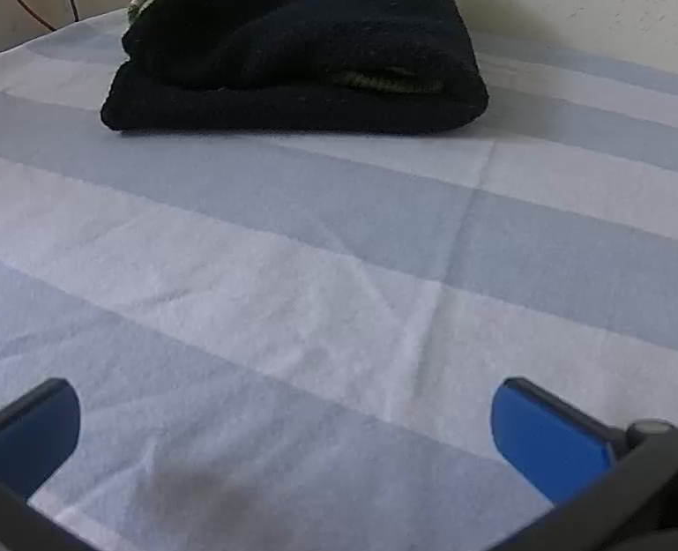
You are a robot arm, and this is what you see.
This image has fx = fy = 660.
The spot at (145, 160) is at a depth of 32.0 cm.
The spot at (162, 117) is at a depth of 34.2 cm.
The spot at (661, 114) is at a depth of 36.2 cm.
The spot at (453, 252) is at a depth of 25.9 cm.
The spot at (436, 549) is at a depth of 15.9 cm.
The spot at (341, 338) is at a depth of 22.1 cm.
